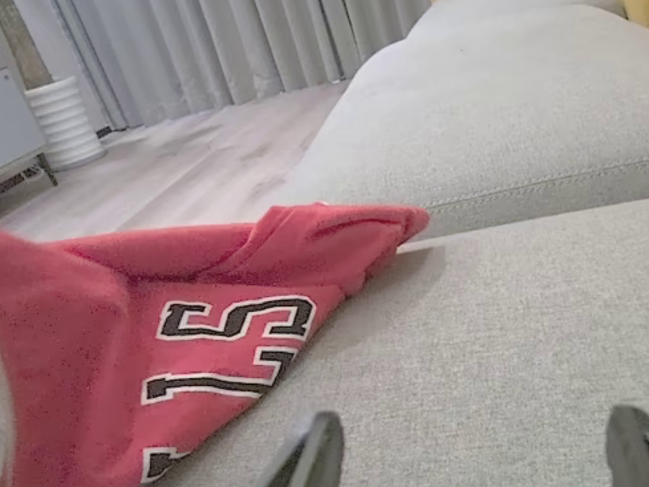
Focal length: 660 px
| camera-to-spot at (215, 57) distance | 3.90 m |
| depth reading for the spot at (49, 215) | 2.62 m |
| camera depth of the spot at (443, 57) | 1.08 m |
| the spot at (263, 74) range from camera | 3.86 m |
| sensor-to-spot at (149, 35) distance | 3.94 m |
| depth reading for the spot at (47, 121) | 3.33 m |
